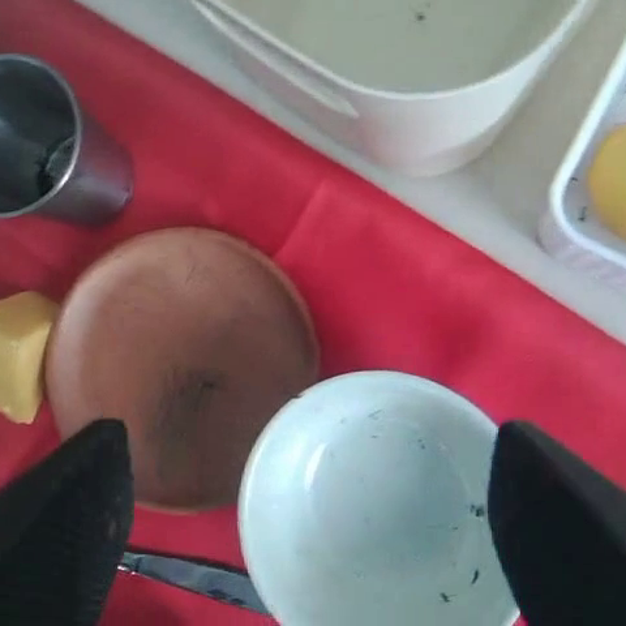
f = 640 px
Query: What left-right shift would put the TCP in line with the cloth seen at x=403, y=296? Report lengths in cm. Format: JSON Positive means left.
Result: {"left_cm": -4.9}
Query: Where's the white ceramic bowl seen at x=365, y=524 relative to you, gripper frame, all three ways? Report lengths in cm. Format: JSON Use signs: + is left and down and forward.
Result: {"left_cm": -2.9, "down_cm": 15.1, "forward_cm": 16.1}
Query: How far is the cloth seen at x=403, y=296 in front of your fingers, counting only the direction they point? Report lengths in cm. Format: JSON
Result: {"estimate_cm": 20.6}
